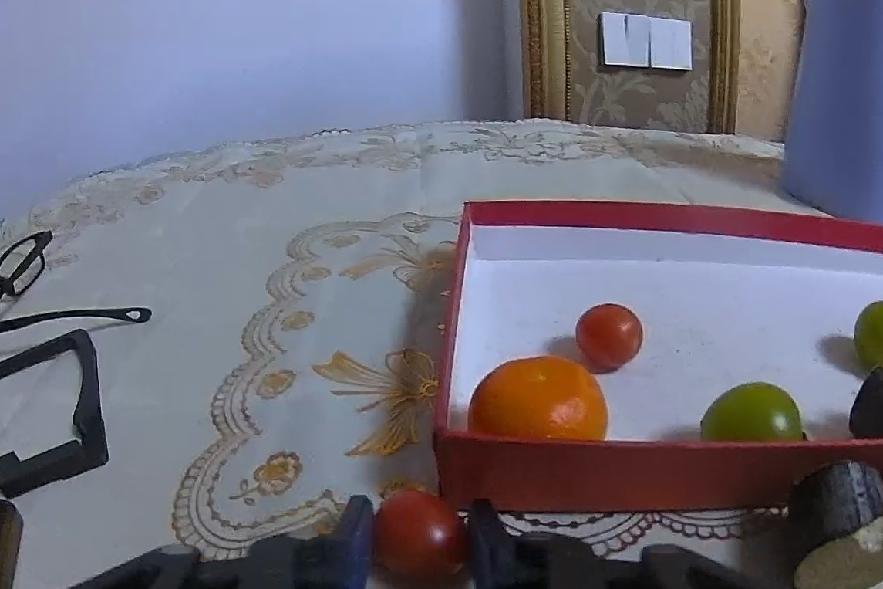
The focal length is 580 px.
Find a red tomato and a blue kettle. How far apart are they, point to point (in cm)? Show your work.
Red tomato: at (420, 535), depth ≈ 14.6 cm
Blue kettle: at (865, 155), depth ≈ 34.9 cm
Gap across the image ≈ 43.0 cm
Depth gap = 34.9 − 14.6 = 20.3 cm
Distance = √(gap across the image² + depth gap²) = √(43.0² + 20.3²) = 47.6 cm
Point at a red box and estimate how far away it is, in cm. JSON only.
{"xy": [737, 291], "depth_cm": 28.0}
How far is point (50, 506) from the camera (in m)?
0.188
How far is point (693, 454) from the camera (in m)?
0.152
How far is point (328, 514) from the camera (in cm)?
18.0
